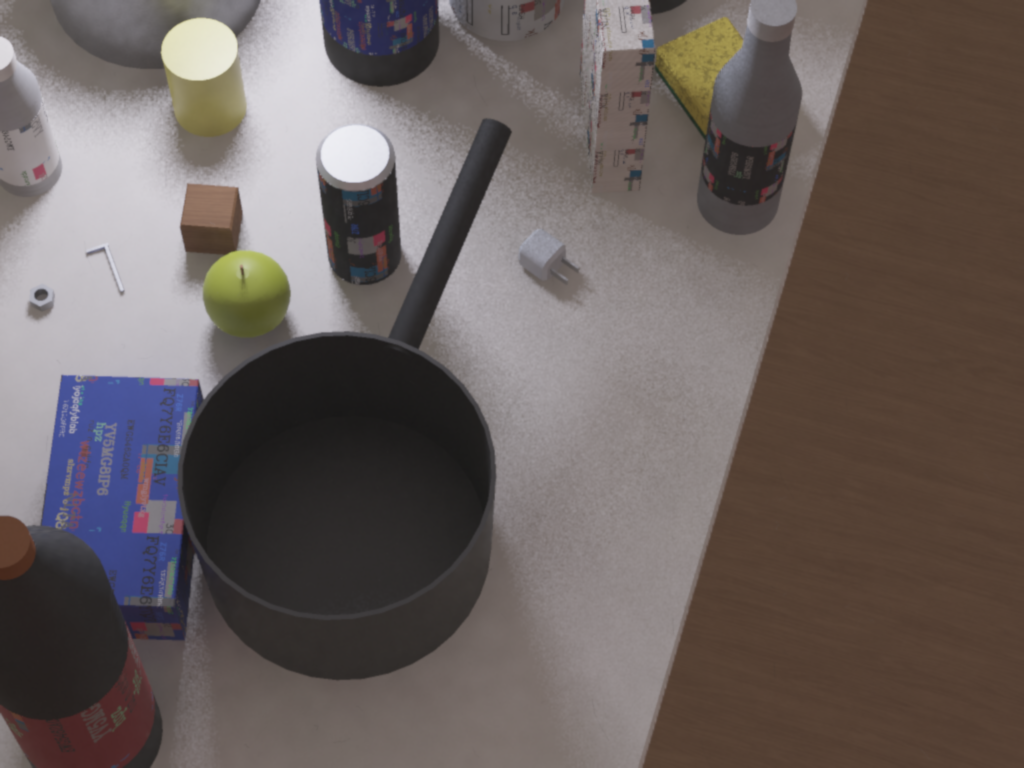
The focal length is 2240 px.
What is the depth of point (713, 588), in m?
2.502
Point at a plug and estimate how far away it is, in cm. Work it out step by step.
Pixel: (544, 256)
Endpoints: (537, 276), (561, 242)
Apparent span = √((561 - 537)² + (276 - 242)²) = 42 px
Physical span ≈ 3.0 cm
Distance = focal length × physical span / apparent span = 2240 × 3.0 / 42 = 160.0 cm
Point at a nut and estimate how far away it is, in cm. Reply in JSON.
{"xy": [39, 292], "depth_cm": 158.8}
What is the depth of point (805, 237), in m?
2.714
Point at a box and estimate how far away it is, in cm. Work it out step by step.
Pixel: (127, 490)
Endpoints: (44, 501), (180, 509)
Apparent span = √((180 - 44)² + (509 - 501)²) = 136 px
Physical span ≈ 8.9 cm
Distance = focal length × physical span / apparent span = 2240 × 8.9 / 136 = 146.6 cm
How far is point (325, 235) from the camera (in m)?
1.568
